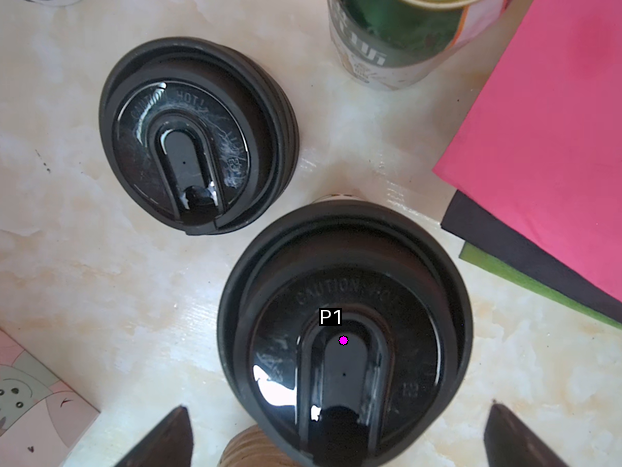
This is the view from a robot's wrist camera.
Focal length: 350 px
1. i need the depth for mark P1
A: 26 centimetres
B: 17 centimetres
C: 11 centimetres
C
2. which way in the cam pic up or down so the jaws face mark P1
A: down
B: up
B
